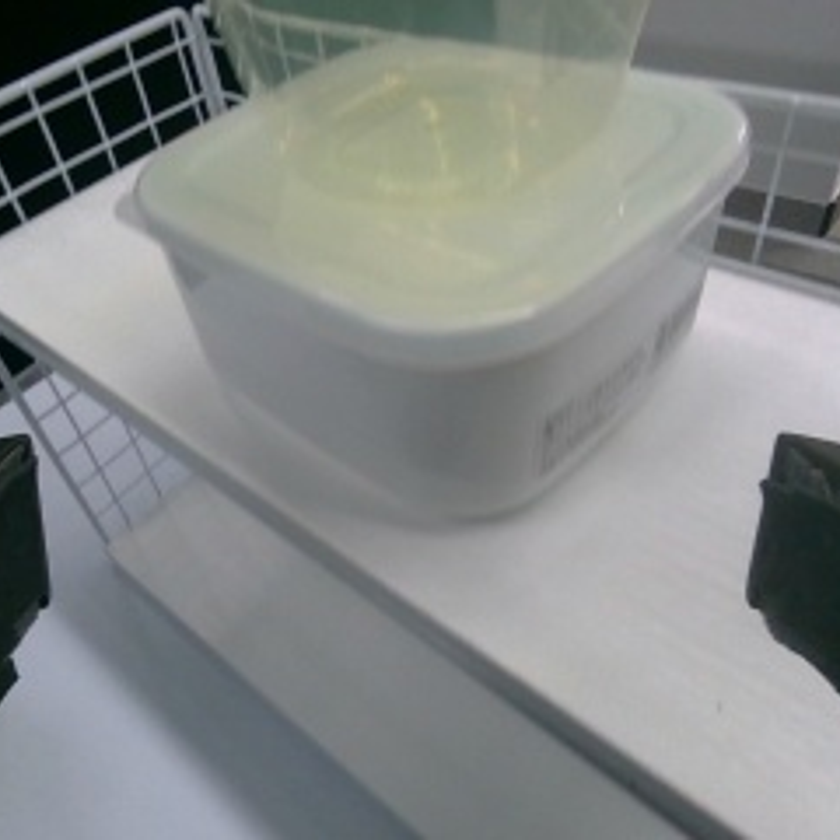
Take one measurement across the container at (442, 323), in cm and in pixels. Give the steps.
Real size ~ 13.6 cm
Opposite edges: (138, 212), (690, 322)
Size in pixels = sqrt((690 - 138)**2 + (322 - 212)**2) = 563 px
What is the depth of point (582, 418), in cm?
16.7
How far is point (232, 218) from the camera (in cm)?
16.9
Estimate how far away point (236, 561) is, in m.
0.413
